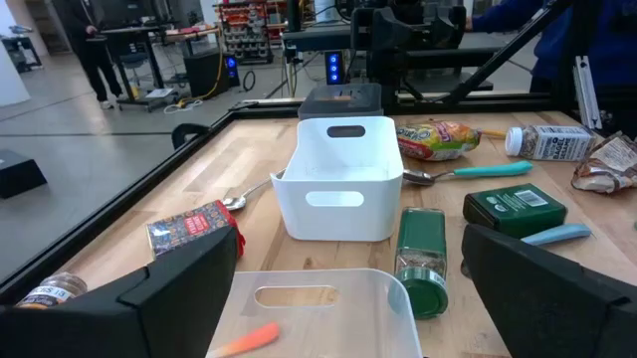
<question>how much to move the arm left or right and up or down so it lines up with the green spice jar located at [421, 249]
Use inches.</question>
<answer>Pointing the fingers straight at the green spice jar located at [421, 249] calls for a shift of 2.9 inches to the right and 3.6 inches down.</answer>
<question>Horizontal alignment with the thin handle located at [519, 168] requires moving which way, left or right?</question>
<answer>For alignment with the thin handle located at [519, 168], the direction of travel is right.</answer>
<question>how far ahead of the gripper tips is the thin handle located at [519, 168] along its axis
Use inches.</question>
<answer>To be level with the thin handle located at [519, 168], the gripper must still advance 13.0 inches.</answer>
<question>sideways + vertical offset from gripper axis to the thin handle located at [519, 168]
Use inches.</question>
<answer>The in-plane displacement from the gripper axis to the thin handle located at [519, 168] amounts to 10.4 inches to the right and 3.1 inches down.</answer>
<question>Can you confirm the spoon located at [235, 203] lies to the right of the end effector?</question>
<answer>No.</answer>
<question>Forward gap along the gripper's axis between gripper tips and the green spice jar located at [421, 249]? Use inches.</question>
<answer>The gripper's remaining advance to be level with the green spice jar located at [421, 249] is 5.6 inches.</answer>
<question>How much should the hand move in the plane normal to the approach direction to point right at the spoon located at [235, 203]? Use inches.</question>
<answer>To center the spoon located at [235, 203] on the tool axis, the gripper moves 4.9 inches to the left and 4.6 inches down.</answer>
